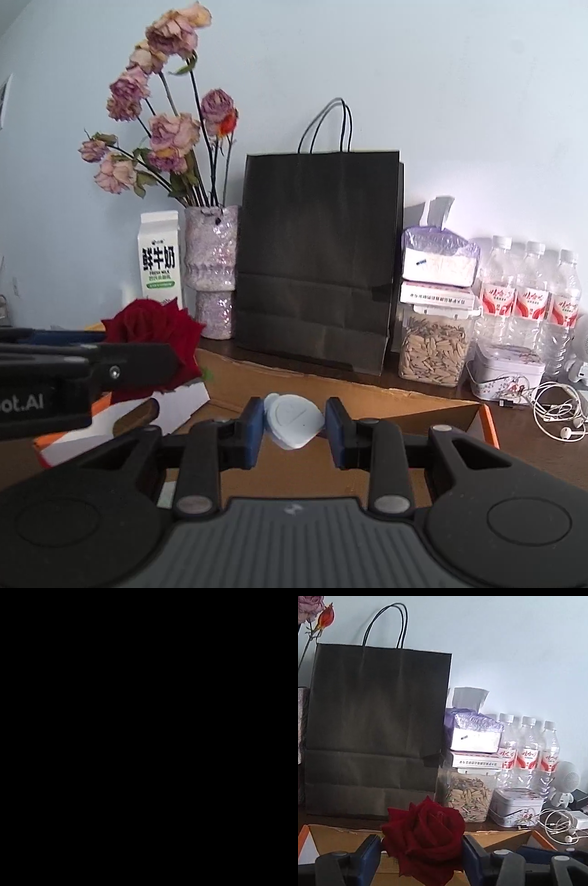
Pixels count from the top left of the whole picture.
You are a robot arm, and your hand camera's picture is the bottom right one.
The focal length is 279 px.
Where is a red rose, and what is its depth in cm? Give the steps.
Position in the image: (424, 845)
Endpoints: (404, 876), (442, 806)
Span in pixels = √((442 − 404)² + (876 − 806)²) = 80 px
Actual span ≈ 4.2 cm
Distance from the camera = focal length × actual span / span in pixels = 279 × 4.2 / 80 = 14.6 cm
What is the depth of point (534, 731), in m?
0.629
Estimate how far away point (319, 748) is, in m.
0.494
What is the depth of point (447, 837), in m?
0.134
